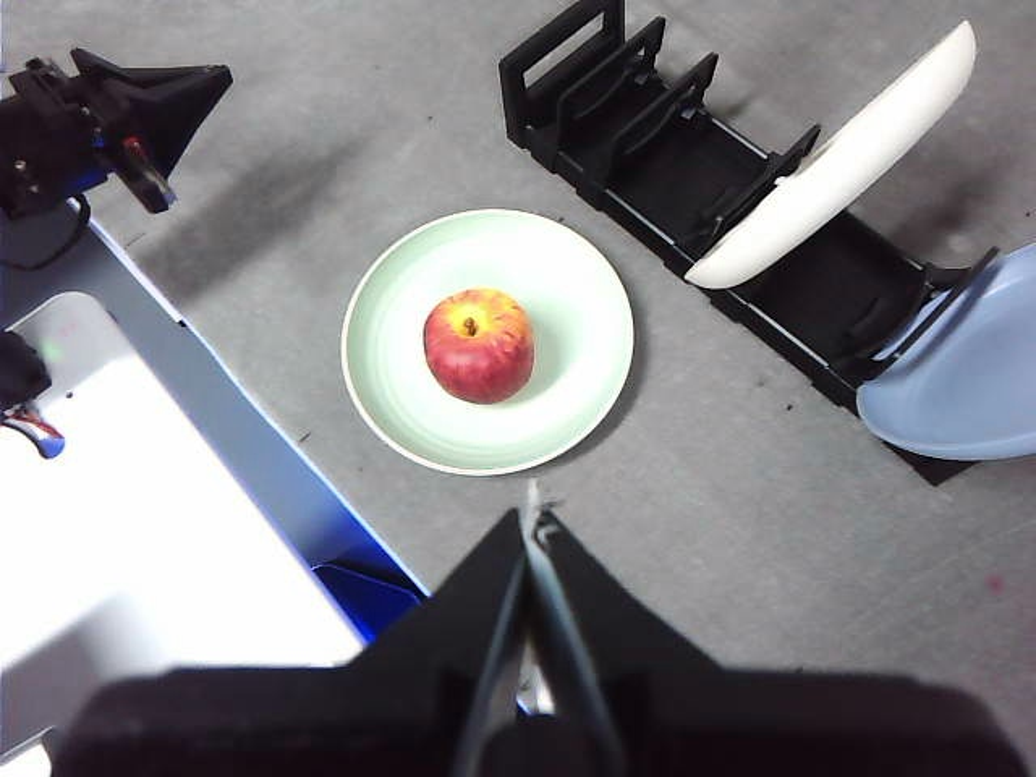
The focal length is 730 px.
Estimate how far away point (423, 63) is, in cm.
62.1
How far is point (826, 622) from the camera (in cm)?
44.3
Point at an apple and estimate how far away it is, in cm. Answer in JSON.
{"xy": [479, 348], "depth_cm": 44.6}
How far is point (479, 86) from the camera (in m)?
0.609
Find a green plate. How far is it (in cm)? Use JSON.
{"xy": [515, 251], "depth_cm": 53.7}
